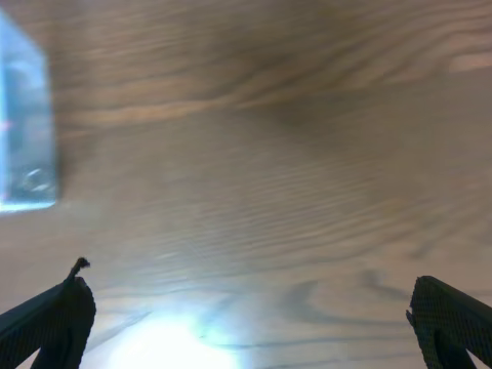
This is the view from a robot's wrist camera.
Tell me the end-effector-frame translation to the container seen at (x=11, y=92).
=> Left 7.4 in, up 1.1 in and forward 7.6 in
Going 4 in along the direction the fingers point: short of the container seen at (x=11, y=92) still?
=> Yes
